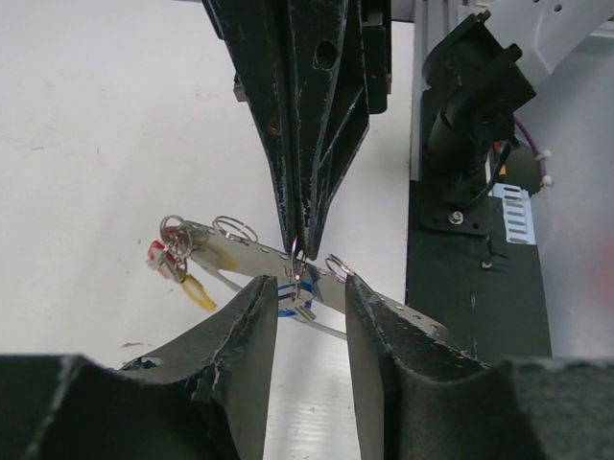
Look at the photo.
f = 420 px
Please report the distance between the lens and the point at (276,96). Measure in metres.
0.15 metres.

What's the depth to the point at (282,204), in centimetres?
17 centimetres.

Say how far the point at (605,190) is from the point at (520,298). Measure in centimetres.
18 centimetres.

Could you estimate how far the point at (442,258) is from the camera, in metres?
0.40 metres.

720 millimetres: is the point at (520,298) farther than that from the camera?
No.

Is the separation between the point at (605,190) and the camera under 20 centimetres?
No.

